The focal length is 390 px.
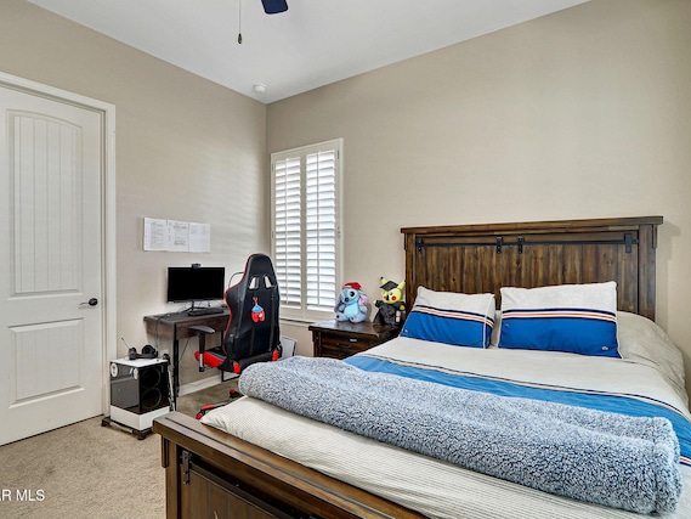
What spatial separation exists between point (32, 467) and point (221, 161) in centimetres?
274

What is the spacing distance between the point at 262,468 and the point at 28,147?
110 inches

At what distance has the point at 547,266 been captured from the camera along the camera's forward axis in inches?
102

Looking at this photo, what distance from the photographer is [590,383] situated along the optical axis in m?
1.60

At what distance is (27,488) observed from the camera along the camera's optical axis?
6.96 ft

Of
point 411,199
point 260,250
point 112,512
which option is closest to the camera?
point 112,512

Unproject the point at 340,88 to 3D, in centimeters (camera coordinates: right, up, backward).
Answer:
(-4, 160, -369)

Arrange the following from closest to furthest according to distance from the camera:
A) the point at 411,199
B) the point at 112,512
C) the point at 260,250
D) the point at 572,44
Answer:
the point at 112,512 < the point at 572,44 < the point at 411,199 < the point at 260,250

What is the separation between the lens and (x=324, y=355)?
309 cm

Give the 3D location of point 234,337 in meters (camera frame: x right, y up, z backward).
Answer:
(-0.76, -0.53, -2.72)

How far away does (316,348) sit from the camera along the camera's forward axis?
3.15m

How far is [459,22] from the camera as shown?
110 inches

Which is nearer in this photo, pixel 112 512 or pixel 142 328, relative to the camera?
pixel 112 512

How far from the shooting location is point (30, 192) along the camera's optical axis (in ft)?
8.78

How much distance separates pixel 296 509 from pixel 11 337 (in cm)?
259

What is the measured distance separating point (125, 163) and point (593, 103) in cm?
340

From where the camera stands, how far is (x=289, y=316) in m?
4.04

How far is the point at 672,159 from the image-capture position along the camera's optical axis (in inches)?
90.4

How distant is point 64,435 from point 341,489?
8.73ft

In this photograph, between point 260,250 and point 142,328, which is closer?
point 142,328

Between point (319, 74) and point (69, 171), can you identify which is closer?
point (69, 171)

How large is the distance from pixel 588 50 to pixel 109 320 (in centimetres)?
388

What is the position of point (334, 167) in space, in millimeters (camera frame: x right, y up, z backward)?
(-100, 862, -3687)
